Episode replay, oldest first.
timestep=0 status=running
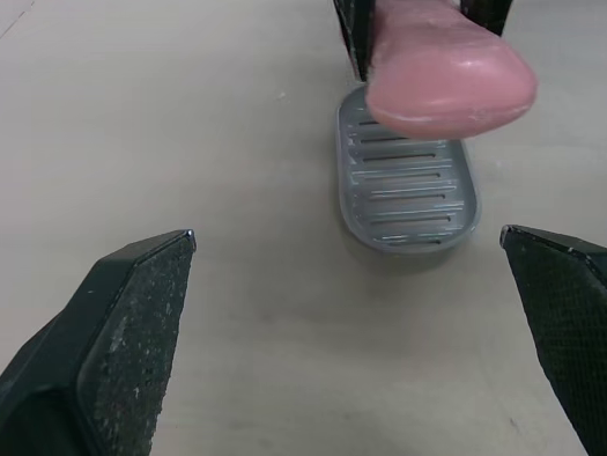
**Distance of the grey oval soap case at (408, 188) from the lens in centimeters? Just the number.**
18.9

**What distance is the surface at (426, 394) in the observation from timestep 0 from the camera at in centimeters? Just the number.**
14.1

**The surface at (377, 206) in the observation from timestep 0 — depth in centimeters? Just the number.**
18.4

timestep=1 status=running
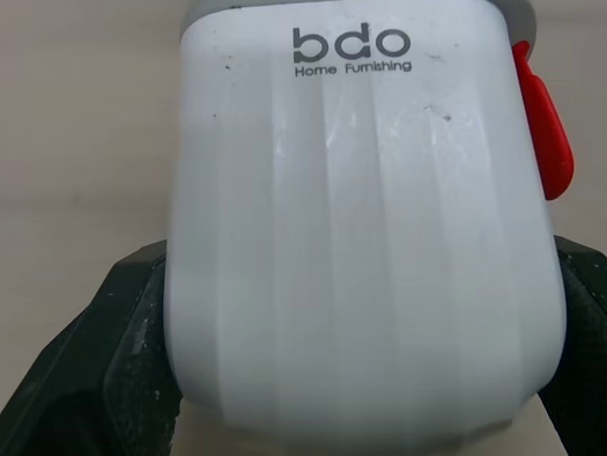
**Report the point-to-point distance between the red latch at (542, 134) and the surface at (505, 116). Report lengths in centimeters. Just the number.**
1.9

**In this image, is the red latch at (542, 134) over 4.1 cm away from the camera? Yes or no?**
yes

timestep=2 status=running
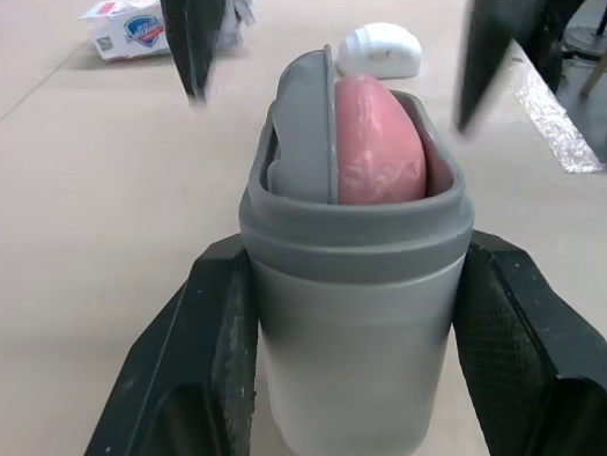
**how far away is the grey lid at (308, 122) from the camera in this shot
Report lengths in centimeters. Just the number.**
7.7

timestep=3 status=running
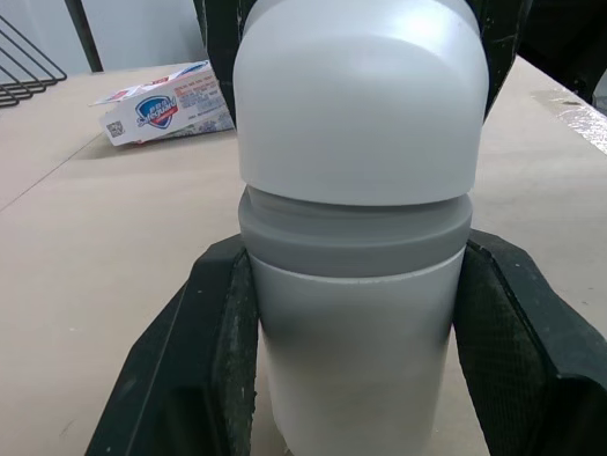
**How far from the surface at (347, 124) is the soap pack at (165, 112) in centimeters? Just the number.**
30.4

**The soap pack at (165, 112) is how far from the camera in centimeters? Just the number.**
33.6

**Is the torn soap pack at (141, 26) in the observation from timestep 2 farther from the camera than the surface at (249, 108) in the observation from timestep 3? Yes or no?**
yes

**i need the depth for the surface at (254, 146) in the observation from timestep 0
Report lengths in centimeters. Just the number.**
21.3

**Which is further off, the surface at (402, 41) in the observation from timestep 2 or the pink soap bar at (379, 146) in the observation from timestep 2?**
surface at (402, 41) in the observation from timestep 2

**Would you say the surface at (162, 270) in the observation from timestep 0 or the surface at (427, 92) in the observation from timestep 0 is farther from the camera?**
surface at (427, 92) in the observation from timestep 0

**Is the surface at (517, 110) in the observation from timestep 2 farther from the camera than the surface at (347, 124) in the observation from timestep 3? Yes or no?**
yes

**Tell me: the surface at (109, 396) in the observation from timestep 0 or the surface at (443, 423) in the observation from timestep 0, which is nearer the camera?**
surface at (109, 396) in the observation from timestep 0

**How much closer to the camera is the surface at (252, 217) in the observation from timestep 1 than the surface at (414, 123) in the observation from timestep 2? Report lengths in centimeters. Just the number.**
2.6

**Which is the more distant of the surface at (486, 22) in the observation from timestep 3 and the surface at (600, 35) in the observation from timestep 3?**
surface at (600, 35) in the observation from timestep 3

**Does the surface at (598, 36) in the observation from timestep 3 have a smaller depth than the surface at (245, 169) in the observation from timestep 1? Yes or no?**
no

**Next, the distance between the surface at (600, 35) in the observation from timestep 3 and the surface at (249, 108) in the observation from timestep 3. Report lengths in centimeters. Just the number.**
103.3

